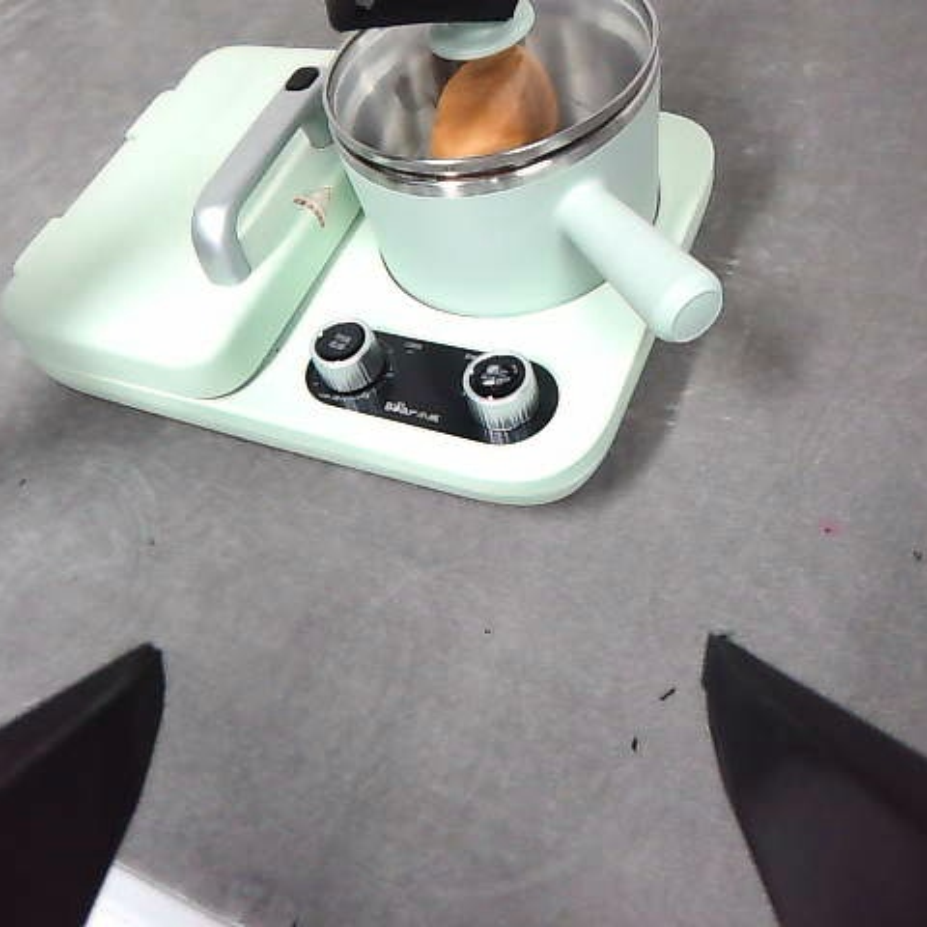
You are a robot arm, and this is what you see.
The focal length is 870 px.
Input: Quick one: is the lid at <595, 47> leftward of the tool tip?
Output: No.
Input: If we only count the gripper's forward direction, how far is the lid at <595, 47> from the fingertips?
Output: 0.365 meters.
Input: How far is the orange-brown potato displaced sideways from the gripper fingers?
Output: 0.030 meters to the right.
Input: The orange-brown potato — how far ahead of the fingertips along the approach axis?
Output: 0.332 meters.
